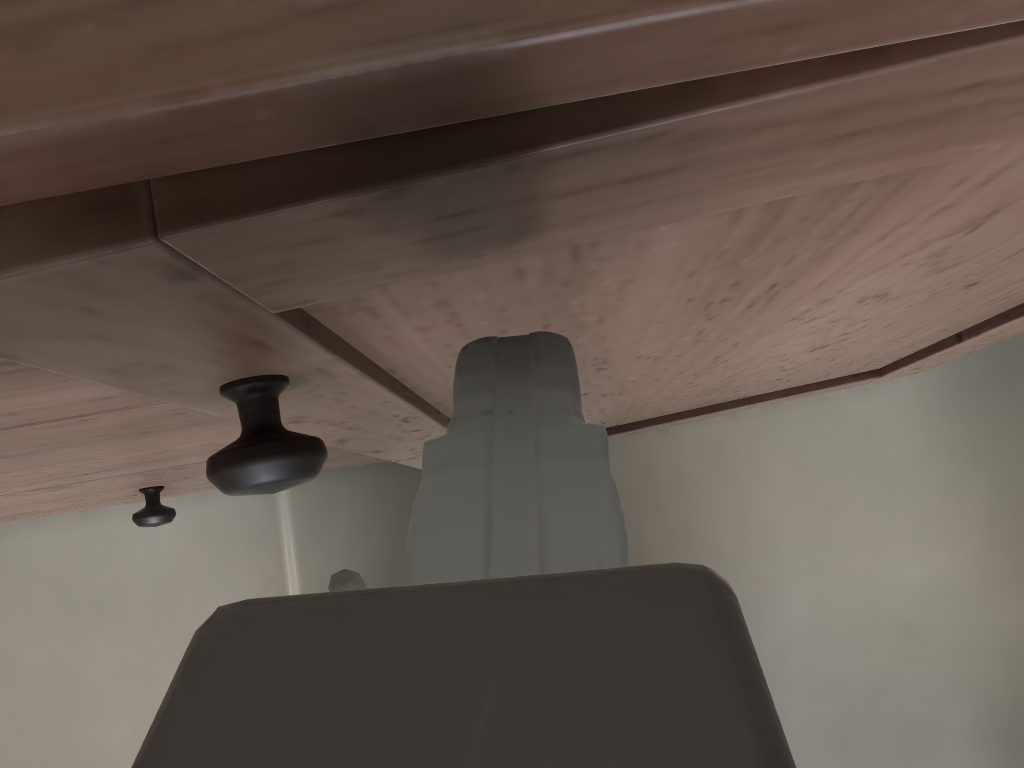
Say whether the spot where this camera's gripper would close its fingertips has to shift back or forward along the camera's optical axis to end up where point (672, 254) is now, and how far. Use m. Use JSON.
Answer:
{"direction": "forward", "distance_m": 0.077}

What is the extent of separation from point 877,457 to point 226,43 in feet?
2.871

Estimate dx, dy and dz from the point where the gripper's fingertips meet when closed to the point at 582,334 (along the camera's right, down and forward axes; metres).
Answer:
(0.026, -0.017, 0.163)

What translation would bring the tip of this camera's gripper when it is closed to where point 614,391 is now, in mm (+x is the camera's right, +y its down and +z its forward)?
(61, 6, 360)

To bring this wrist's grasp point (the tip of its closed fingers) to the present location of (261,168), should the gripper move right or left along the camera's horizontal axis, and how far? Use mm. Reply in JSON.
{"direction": "left", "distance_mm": 41}

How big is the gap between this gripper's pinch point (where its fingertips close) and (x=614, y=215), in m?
0.038

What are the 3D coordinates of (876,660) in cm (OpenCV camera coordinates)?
(35.7, 27.1, 85.6)

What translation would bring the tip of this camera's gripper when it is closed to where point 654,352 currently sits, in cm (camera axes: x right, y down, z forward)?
(6.6, -1.3, 24.4)

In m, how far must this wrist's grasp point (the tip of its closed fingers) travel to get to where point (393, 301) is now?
0.075

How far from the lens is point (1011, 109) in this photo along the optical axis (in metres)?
0.164

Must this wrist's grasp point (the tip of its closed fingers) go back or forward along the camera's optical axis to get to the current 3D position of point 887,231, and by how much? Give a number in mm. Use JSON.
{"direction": "forward", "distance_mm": 104}

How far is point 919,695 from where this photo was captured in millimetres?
849

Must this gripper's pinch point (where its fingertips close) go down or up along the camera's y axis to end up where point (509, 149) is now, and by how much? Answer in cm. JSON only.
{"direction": "up", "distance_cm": 3.5}

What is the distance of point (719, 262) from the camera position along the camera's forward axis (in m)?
0.266

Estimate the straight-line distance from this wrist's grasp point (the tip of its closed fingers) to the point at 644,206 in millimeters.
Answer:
42

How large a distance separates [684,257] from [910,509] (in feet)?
2.399

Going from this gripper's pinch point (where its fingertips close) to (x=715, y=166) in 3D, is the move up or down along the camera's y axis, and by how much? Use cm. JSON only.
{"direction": "up", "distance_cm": 3.8}

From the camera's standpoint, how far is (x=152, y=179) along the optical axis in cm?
14.1

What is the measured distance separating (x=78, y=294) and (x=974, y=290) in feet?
1.362

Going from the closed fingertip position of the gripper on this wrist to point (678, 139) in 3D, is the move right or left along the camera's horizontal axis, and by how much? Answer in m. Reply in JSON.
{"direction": "right", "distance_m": 0.026}
